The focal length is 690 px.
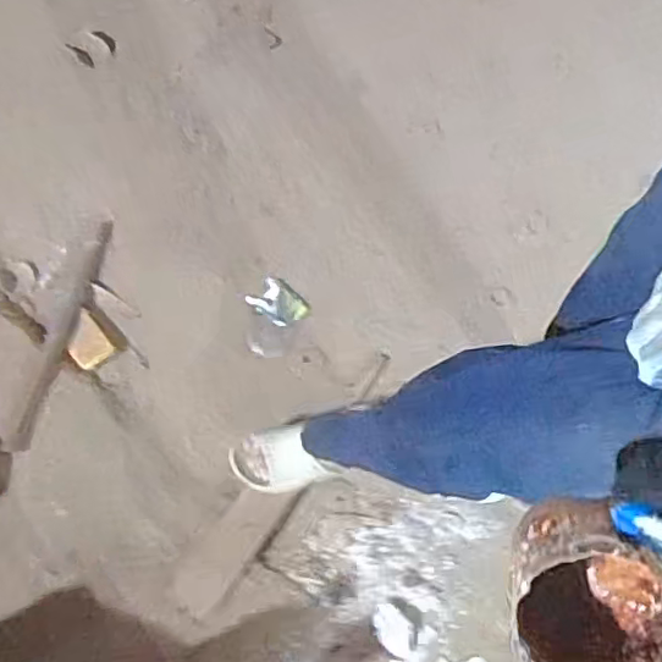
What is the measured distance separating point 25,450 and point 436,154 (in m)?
0.889

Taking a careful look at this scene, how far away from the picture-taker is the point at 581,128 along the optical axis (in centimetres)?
133.8

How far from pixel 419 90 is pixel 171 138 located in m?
0.495

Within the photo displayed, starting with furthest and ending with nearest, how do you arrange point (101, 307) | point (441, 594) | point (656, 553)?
point (101, 307) > point (441, 594) > point (656, 553)

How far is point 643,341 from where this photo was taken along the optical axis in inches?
19.05

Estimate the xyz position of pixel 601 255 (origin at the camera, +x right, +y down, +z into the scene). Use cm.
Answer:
(26.9, -7.5, 68.6)

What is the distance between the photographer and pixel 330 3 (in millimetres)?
1439

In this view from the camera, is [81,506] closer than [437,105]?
Yes

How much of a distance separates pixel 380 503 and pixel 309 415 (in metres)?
0.181

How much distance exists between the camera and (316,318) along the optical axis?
46.96 inches

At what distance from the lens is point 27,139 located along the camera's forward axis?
4.209ft

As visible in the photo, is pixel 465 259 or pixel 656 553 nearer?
pixel 656 553

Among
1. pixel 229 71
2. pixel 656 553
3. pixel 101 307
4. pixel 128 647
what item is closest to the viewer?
pixel 656 553

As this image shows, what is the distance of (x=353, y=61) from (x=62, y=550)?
40.46 inches

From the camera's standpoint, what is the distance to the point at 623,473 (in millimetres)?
502

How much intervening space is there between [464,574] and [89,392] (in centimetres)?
66.2

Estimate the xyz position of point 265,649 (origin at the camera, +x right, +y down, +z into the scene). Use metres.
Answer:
(-0.095, 0.463, 1.004)

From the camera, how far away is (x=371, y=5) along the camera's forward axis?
142.9 cm

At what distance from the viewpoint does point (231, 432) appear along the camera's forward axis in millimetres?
1121

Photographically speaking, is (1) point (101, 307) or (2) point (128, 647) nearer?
(2) point (128, 647)

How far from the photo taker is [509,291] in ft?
3.981

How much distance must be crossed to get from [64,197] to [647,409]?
1078 millimetres

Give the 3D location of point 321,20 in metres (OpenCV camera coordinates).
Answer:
(-0.019, -0.635, 1.409)
